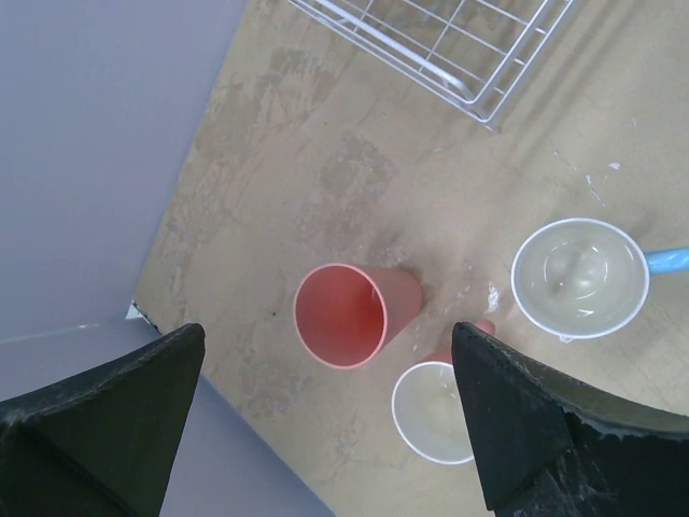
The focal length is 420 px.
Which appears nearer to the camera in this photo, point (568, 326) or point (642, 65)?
point (568, 326)

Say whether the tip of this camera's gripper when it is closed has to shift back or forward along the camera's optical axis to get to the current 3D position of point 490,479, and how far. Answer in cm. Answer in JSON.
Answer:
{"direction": "back", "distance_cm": 3.9}

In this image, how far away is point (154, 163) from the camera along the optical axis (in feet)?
1.875

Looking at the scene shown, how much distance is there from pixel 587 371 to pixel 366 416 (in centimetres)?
23.5

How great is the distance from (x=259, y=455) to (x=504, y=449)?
53.0 cm

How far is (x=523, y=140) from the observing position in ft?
1.267

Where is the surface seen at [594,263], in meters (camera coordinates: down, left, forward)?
(0.001, -0.214, 0.363)

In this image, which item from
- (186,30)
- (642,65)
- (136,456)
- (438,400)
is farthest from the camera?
(186,30)

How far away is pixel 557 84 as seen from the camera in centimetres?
37.1

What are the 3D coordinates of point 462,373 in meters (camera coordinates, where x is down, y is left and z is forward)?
(0.036, -0.036, 0.134)

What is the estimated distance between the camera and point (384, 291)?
1.089 ft

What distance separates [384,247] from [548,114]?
201 millimetres

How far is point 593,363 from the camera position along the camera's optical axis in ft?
1.211

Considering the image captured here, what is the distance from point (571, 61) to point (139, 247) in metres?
0.602

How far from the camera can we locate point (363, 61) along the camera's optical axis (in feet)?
1.503

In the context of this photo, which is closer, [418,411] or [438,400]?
[418,411]

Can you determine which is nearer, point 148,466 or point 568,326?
point 148,466

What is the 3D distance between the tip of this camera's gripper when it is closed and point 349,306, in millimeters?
268

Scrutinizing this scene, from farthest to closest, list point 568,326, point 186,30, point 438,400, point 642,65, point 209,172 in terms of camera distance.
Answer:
point 209,172, point 186,30, point 438,400, point 642,65, point 568,326

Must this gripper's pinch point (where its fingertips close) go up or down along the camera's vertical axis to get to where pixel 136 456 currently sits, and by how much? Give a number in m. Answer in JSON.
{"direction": "down", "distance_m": 0.022}

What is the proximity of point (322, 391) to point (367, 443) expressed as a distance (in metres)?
0.079

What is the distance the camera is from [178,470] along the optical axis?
19.49 inches

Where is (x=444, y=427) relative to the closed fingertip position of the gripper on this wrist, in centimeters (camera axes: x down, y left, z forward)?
(12.0, -9.1, 21.7)

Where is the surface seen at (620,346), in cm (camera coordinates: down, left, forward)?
(7.3, -23.5, 35.9)

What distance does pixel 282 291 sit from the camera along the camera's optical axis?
0.526 metres

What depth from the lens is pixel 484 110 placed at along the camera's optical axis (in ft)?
1.314

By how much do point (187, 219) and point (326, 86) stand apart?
27.6 centimetres
